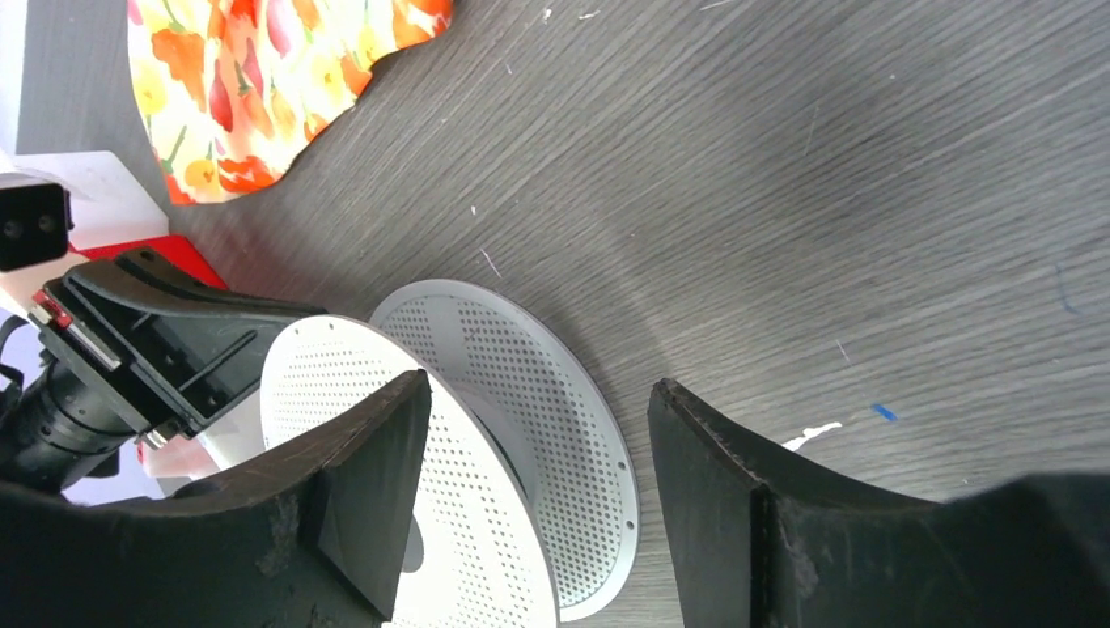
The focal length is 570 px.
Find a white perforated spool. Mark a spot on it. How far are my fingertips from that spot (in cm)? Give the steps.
Where the fingertips would meet: at (536, 389), depth ≈ 14.9 cm
White perforated spool: at (464, 327), depth ≈ 28.7 cm
Forward = object depth - fingertip depth = 28.7 - 14.9 = 13.8 cm
Right of the fingertips ≈ -3.9 cm
Down from the fingertips ≈ -1.5 cm
Straight-line distance = sqrt(forward^2 + right^2 + down^2) = sqrt(13.8^2 + (-3.9)^2 + (-1.5)^2) = 14.4 cm
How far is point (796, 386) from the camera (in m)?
0.194
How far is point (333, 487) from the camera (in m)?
0.085
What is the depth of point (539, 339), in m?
0.258
